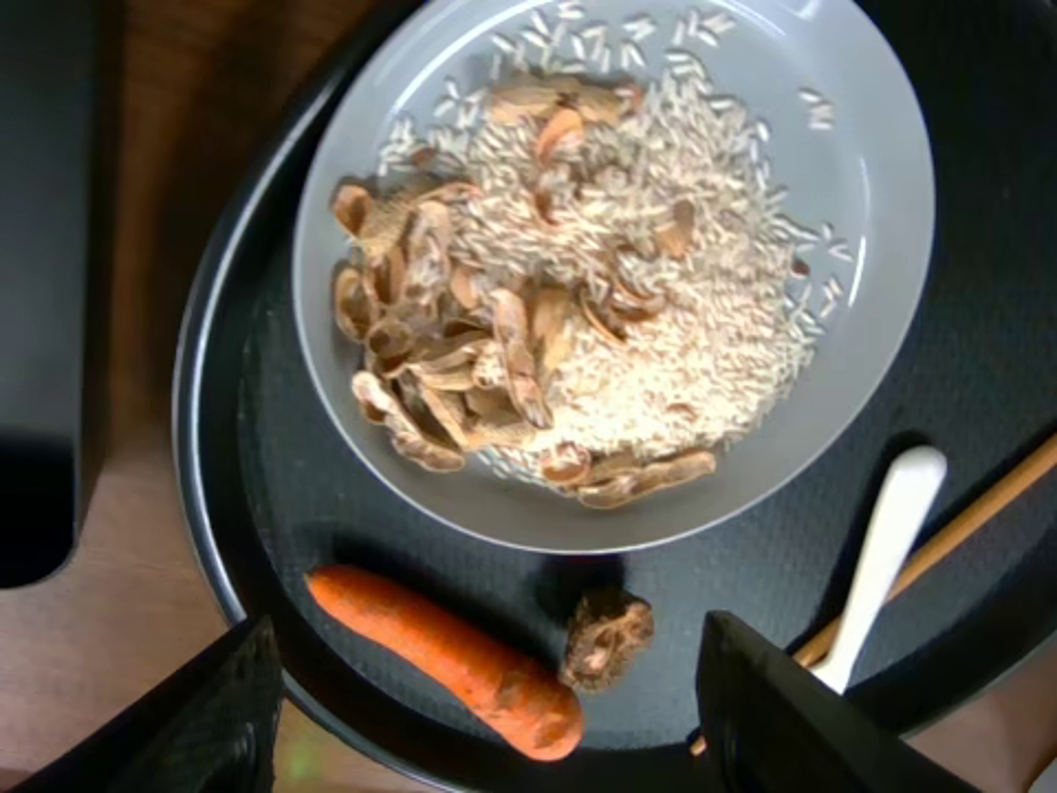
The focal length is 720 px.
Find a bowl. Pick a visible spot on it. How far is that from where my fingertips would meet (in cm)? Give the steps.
Where the fingertips would meet: at (487, 651), depth ≈ 9.5 cm
Bowl: at (798, 56), depth ≈ 19.5 cm
Ahead = object depth − fingertip depth = 19.5 − 9.5 = 10.0 cm
Right of the fingertips ≈ 8.5 cm
Down from the fingertips ≈ -12.8 cm
Straight-line distance = √(ahead² + right² + down²) = √(10.0² + 8.5² + (-12.8)²) = 18.3 cm
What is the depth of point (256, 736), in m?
0.086
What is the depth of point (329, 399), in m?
0.213
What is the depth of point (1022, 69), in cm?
21.0
